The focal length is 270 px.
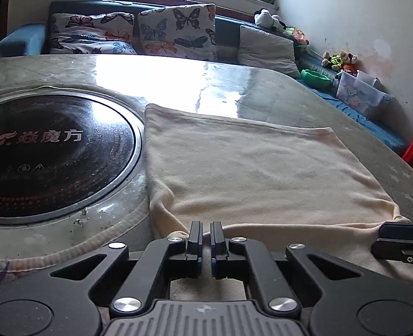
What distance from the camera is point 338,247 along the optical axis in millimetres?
190

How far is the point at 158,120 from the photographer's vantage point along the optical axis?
0.975ft

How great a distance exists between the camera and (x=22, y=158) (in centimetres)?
20.8

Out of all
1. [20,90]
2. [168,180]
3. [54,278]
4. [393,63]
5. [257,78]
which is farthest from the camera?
[393,63]

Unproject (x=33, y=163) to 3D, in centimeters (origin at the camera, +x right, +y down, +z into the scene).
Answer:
(-15.8, -0.4, 20.8)

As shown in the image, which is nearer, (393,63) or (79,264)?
(79,264)

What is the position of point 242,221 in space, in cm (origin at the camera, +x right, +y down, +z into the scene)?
(2.7, 4.1, 20.1)

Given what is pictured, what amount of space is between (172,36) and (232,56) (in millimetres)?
598

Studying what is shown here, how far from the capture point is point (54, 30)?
54.63 inches

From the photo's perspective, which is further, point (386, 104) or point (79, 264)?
point (386, 104)

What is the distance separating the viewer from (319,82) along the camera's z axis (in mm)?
1998

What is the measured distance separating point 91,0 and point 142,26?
480mm

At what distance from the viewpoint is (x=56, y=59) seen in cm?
43.6

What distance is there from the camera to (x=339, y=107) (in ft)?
5.703

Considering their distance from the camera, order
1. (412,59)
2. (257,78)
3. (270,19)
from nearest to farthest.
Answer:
1. (257,78)
2. (412,59)
3. (270,19)

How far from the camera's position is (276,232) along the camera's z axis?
175mm

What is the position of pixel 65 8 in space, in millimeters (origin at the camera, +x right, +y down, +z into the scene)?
(-994, -1119, 1432)

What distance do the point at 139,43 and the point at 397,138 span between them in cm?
200.6

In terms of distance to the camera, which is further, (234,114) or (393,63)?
(393,63)

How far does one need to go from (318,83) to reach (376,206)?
203.7 centimetres

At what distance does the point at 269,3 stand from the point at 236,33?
46.35 inches

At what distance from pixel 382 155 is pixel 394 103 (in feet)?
5.988

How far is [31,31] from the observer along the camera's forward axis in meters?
1.151
